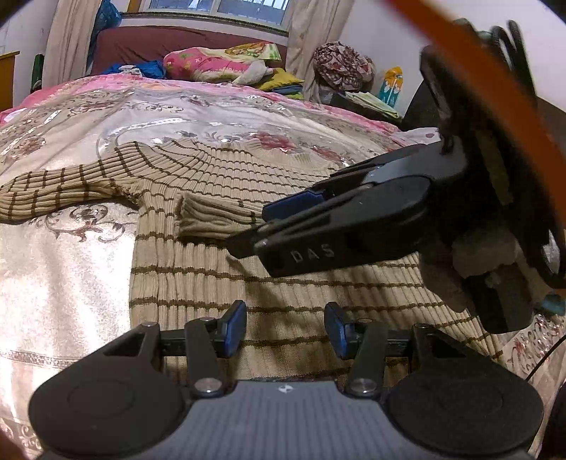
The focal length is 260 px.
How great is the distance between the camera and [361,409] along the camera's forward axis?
5.1cm

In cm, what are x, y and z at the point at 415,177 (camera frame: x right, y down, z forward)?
(5.6, -3.0, 10.1)

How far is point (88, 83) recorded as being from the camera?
687 mm

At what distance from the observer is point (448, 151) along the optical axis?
0.311ft

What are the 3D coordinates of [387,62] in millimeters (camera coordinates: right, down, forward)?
(826, -1494, 1629)

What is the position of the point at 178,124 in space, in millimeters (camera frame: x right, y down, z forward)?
(-200, -229, 428)

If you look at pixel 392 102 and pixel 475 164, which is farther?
pixel 392 102

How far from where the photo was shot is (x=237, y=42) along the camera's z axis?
5.155 ft

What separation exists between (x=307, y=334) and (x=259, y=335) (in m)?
0.034

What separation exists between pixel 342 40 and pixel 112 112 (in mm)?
2322

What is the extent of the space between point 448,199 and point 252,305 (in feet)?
0.454

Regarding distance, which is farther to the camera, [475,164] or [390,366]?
[390,366]

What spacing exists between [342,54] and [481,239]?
2.103 metres

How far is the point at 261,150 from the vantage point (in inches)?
15.90

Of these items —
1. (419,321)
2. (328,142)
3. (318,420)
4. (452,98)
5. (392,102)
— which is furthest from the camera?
(392,102)

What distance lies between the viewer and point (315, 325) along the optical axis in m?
0.183

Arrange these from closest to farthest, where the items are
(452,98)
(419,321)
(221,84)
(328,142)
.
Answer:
1. (452,98)
2. (419,321)
3. (328,142)
4. (221,84)

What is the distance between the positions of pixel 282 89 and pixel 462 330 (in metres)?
1.827

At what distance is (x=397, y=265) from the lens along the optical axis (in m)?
0.268

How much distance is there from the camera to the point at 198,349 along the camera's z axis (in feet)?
0.257

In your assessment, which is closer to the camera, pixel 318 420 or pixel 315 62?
pixel 318 420

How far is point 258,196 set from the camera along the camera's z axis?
0.284 m

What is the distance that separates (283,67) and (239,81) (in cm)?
60.9
